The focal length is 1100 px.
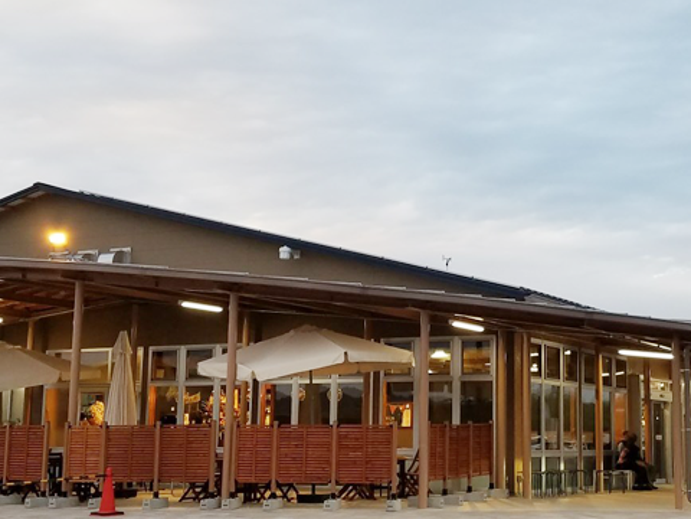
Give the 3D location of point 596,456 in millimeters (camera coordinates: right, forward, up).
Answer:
(4921, 21182, -3859)

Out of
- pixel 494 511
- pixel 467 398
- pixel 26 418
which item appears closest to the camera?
pixel 494 511

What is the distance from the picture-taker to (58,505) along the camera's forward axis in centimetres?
1752

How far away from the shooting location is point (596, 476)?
831 inches

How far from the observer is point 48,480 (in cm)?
1794

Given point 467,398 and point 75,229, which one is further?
point 75,229

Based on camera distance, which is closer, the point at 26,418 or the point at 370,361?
the point at 370,361

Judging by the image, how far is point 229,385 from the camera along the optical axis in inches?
655

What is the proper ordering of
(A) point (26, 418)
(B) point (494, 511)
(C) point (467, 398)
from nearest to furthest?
1. (B) point (494, 511)
2. (C) point (467, 398)
3. (A) point (26, 418)

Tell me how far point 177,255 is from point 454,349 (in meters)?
6.73

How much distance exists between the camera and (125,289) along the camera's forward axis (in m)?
18.7

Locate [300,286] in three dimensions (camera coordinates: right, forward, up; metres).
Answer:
(-0.65, 15.94, -0.39)

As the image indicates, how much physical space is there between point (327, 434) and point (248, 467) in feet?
4.44

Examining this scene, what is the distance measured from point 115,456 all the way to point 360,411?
14.9 feet

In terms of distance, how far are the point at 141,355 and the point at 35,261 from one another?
5.61 metres

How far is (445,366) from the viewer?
757 inches

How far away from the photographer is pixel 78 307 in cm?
1766

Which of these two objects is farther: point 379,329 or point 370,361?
point 379,329

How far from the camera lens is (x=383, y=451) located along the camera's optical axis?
54.3 feet

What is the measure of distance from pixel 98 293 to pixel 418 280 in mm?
5755

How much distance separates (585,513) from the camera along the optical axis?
1554cm

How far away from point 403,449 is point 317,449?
7.49 feet

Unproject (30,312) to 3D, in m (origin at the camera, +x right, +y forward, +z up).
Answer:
(-6.55, 23.67, -1.11)
